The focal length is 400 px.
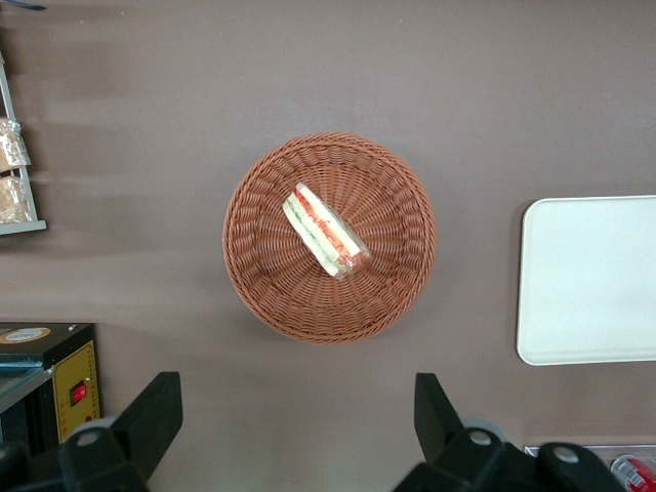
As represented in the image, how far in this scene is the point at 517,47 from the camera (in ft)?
1.853

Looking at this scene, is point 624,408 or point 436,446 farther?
point 624,408

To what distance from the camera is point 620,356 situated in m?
0.640

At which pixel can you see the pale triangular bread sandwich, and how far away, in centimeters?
(326,232), 49.8 centimeters

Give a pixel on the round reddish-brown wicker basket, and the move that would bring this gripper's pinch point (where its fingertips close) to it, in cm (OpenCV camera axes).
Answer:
(258, 297), offset (-9.1, 1.4, 40.7)

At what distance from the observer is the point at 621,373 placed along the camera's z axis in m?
0.647

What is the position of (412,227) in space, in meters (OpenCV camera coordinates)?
(0.117, -0.035, 0.571)

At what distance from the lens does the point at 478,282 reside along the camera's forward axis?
618 millimetres

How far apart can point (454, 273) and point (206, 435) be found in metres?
0.479

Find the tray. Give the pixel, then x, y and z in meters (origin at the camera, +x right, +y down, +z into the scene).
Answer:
(589, 279), at (0.406, 0.044, 0.619)

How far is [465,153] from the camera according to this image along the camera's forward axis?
58.7cm

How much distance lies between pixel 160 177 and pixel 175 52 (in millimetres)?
177

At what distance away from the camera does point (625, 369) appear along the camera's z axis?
64.6 cm

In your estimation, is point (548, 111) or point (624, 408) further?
point (624, 408)

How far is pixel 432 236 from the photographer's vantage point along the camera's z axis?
546 mm

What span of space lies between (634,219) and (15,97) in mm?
930

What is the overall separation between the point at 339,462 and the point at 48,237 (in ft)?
1.907

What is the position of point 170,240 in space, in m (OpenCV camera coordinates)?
(-0.242, -0.017, 0.598)

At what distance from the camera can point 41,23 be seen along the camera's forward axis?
1.799ft

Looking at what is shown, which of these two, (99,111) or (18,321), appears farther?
(18,321)
